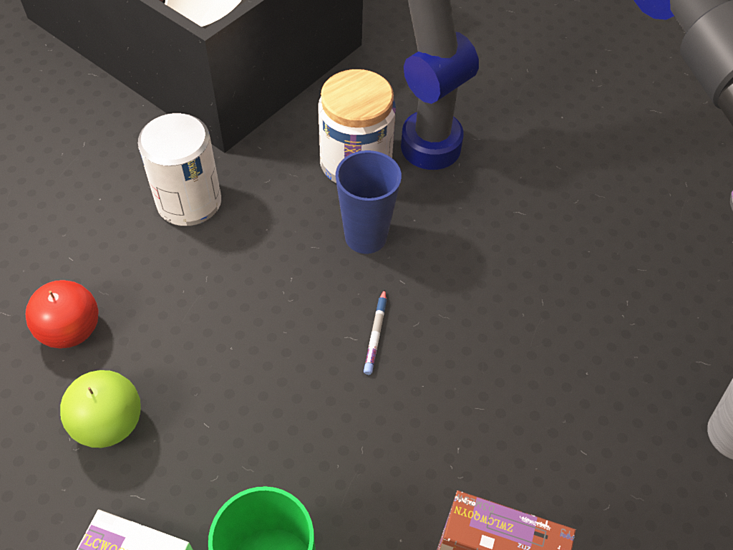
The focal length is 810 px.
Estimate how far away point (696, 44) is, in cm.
66.4
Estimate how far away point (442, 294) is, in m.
0.875
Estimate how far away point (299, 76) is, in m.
1.019
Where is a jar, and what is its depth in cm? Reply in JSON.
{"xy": [354, 117], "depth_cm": 86.1}
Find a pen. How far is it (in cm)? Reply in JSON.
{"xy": [375, 334], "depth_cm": 83.5}
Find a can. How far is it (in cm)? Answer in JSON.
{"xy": [180, 168], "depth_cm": 83.5}
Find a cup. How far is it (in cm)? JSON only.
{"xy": [363, 212], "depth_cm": 82.9}
